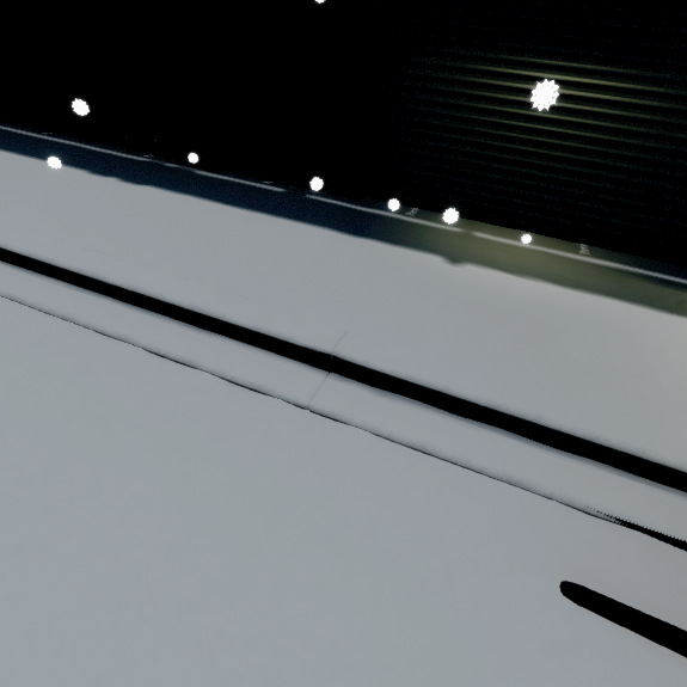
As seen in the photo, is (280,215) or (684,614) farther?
(280,215)

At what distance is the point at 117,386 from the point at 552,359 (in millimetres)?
3465

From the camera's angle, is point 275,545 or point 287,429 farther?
point 287,429

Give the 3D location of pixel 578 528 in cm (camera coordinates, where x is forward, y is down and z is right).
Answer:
(226, 112, 143)

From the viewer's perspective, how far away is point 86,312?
3465mm

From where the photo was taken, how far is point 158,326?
3.39m

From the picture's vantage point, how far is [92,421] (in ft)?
8.55

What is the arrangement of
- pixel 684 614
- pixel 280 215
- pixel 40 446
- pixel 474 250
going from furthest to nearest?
pixel 280 215
pixel 474 250
pixel 40 446
pixel 684 614

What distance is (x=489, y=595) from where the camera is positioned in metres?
1.91

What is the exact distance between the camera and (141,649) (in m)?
1.64

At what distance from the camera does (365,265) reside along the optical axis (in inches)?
170

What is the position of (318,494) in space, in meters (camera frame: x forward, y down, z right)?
(2.30, 0.91, -0.15)

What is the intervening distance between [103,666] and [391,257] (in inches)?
163

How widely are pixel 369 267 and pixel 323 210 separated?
1.94m

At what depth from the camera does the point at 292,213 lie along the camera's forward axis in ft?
18.1

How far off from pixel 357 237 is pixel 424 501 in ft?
11.8

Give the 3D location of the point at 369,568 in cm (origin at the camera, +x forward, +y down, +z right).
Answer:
(198, 118, 14)

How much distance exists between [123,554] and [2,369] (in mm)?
1933

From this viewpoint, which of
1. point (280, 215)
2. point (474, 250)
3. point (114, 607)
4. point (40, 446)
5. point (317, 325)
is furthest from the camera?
point (280, 215)

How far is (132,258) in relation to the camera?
13.0ft

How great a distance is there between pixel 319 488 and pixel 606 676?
1621 mm

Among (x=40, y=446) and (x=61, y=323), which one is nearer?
(x=40, y=446)

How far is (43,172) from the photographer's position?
597cm
